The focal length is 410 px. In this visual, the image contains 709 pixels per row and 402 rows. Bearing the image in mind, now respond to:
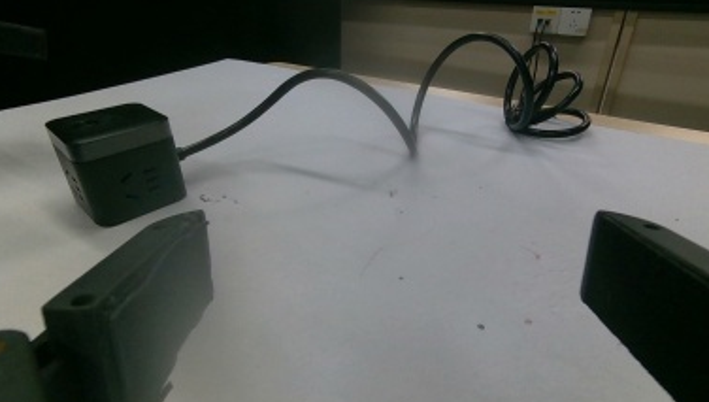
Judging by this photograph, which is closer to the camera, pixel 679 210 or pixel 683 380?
pixel 683 380

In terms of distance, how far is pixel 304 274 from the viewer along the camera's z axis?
21.3cm

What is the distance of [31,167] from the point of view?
0.33m

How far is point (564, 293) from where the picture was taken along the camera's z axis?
0.640 ft

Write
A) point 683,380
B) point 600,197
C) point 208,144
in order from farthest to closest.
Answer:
point 208,144 → point 600,197 → point 683,380

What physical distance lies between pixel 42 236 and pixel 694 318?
0.998ft

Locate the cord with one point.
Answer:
[332,74]

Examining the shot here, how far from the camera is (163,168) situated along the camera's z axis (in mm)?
262

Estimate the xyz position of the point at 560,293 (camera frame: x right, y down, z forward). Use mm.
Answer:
(99, 44, 195)

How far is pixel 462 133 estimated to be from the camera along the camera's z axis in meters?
0.37

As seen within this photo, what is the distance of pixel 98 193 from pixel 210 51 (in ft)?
3.07

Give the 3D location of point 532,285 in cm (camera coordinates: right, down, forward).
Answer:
(8.8, 4.2, 20.0)

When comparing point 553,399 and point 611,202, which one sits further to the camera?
point 611,202

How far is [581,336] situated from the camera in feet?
0.56

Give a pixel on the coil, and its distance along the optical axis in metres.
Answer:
[542,89], 0.343 metres

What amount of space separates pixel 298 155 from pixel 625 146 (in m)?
0.27

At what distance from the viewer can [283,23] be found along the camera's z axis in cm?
126.7

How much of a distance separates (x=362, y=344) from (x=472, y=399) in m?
0.05

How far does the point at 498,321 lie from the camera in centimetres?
18.1
